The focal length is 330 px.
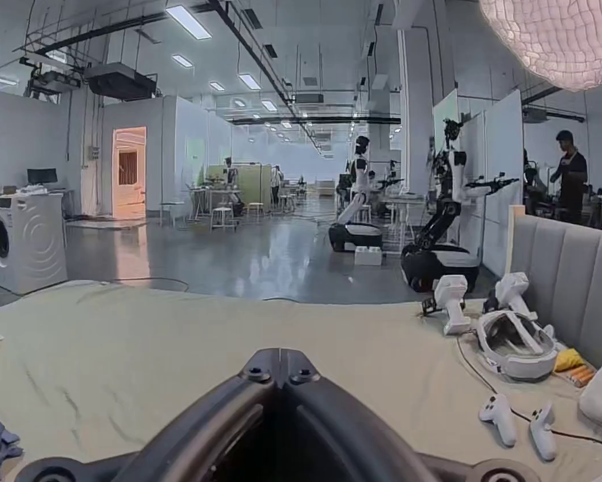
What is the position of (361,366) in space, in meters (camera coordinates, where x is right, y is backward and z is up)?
(0.160, -0.804, -0.327)

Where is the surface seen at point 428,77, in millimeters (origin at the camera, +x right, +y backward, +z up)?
(2584, -5573, 3162)

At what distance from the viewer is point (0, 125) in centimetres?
471.5

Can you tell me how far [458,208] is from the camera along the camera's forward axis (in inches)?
104.72

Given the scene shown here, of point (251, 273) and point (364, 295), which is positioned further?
point (251, 273)

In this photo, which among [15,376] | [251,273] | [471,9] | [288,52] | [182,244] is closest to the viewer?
[15,376]

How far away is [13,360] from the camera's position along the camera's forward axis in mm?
600

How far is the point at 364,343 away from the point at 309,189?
692.1cm

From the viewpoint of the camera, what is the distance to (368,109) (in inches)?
294.39

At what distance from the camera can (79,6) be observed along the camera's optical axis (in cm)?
486.0

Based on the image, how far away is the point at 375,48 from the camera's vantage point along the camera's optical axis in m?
6.833

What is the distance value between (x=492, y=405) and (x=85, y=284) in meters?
1.572

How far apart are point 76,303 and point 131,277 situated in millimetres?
2038

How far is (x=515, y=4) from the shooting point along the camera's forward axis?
933 mm

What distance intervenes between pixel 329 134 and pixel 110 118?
218.77 inches

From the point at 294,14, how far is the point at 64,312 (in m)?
7.802

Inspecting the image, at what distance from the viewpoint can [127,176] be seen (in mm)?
7178

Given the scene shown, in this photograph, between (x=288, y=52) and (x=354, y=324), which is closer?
(x=354, y=324)

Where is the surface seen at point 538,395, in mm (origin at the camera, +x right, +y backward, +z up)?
(554, -578, -373)

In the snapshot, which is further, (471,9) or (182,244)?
(471,9)

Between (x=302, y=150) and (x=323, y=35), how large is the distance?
3.138m

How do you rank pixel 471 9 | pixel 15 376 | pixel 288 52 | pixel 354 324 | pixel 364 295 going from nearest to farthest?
pixel 15 376, pixel 354 324, pixel 364 295, pixel 471 9, pixel 288 52

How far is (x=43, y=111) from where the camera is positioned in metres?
5.833
